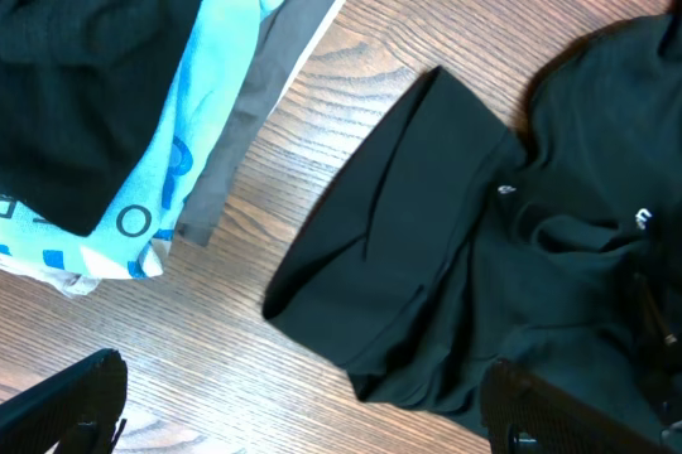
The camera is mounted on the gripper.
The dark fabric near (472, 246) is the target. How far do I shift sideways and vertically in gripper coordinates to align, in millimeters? 115 to the right, 64 down
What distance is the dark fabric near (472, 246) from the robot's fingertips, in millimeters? 222
